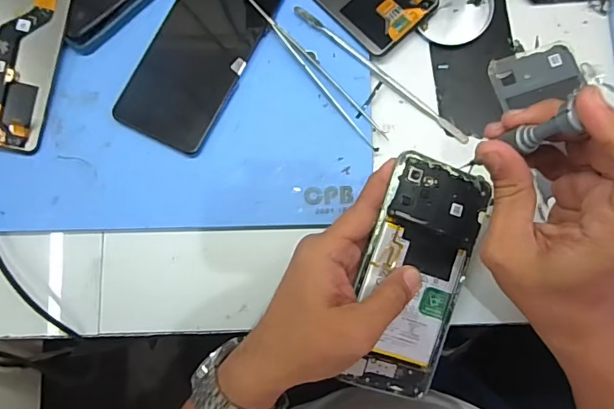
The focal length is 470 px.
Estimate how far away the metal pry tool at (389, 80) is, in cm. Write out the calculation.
Opposite edges: (295, 8), (467, 143)
Real span across the line of sight ≈ 17.2 cm
Apparent span = √((467 − 295)² + (143 − 8)²) = 219 px
Distance from the camera = focal length × real span ÷ apparent span = 470 × 17.2 ÷ 219 = 36.9 cm
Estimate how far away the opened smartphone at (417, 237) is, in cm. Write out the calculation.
Opposite edges: (447, 164), (372, 389)
Real span across the line of sight ≈ 16.6 cm
Apparent span = √((447 − 372)² + (389 − 164)²) = 237 px
Distance from the camera = focal length × real span ÷ apparent span = 470 × 16.6 ÷ 237 = 32.9 cm
